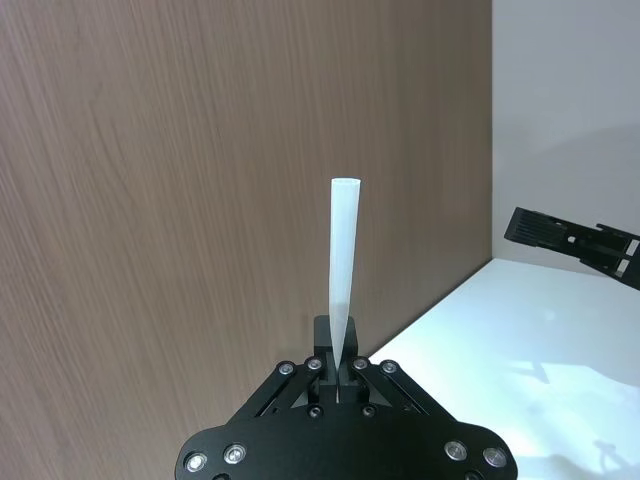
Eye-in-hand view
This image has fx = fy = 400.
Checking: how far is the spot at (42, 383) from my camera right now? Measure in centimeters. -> 29.0 centimeters
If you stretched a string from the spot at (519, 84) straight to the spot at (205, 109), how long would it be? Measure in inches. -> 21.9 inches
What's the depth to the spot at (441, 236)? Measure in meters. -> 0.662 meters
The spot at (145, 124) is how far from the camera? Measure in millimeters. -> 312 millimeters
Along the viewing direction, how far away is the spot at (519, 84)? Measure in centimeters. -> 65.6 centimeters
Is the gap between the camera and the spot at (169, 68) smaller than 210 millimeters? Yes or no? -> No
